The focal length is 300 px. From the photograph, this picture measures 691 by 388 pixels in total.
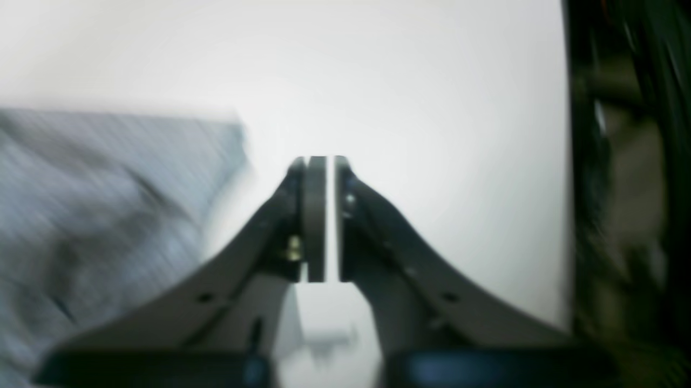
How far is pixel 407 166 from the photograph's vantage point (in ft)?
0.92

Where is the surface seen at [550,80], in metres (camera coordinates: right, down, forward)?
(0.258, -0.144, 0.372)

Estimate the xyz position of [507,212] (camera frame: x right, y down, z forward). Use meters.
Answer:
(0.182, 0.020, 0.334)

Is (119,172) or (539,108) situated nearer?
(119,172)

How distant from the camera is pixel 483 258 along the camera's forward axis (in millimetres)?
318

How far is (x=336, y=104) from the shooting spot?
0.26 meters

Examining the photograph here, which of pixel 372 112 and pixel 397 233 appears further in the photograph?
pixel 372 112

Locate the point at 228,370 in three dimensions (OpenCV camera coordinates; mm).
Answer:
(-15, 22, 36)

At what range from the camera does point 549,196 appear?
36.6cm

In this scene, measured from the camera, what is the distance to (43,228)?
0.18 metres

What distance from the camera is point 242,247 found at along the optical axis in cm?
7.3

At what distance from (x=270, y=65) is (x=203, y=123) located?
70mm

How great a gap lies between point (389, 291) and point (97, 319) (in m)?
0.21

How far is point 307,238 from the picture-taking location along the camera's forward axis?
0.10 metres

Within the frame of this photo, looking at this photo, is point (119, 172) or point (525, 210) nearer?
point (119, 172)

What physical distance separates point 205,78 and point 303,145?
8.6 cm

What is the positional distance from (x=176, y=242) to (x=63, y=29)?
0.16 m

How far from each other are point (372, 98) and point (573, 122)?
30.3 cm

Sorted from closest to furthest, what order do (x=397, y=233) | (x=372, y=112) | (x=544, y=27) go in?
(x=397, y=233)
(x=372, y=112)
(x=544, y=27)

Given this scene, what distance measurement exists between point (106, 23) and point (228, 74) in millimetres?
82

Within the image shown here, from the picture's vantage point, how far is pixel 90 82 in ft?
0.64

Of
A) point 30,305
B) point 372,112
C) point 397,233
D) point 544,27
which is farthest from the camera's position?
point 544,27
